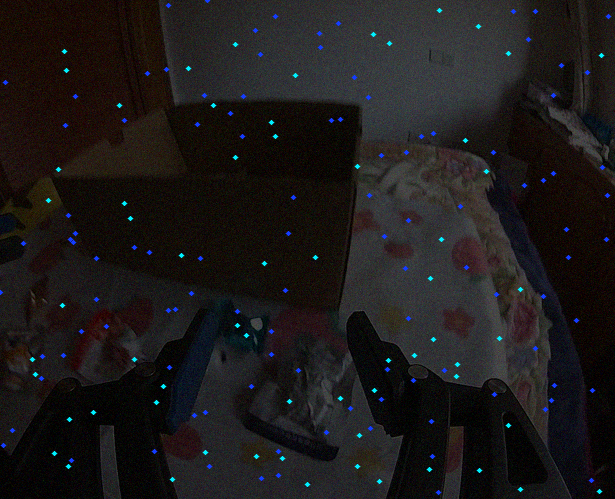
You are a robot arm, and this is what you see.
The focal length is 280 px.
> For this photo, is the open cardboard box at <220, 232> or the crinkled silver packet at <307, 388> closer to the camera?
crinkled silver packet
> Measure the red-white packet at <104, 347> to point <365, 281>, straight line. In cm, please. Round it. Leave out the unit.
25
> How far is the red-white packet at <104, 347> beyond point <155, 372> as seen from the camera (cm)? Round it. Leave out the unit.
12
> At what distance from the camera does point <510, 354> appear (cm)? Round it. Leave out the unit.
46
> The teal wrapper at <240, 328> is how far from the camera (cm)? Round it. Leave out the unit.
21
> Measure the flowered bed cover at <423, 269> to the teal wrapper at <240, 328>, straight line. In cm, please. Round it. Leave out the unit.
19
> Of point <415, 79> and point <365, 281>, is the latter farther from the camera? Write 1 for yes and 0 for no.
0
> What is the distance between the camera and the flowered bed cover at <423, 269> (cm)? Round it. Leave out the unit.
28
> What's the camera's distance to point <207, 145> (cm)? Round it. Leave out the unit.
41
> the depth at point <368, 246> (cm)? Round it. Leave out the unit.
31
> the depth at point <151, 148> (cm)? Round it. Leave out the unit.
35
